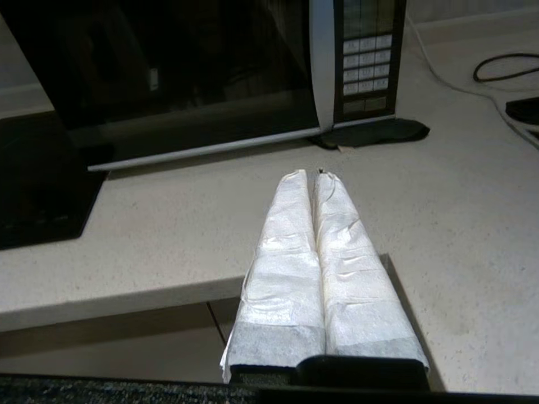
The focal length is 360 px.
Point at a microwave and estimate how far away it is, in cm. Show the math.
Location: (180, 79)
Endpoints: (42, 85), (396, 85)
Apparent span = 396 - 42 = 354 px
Physical span: about 48.6 cm
Depth = focal length * physical span / apparent span = 360 * 48.6 / 354 = 49.4 cm
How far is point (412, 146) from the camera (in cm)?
53.6
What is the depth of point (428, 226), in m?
0.42
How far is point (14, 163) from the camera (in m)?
0.70
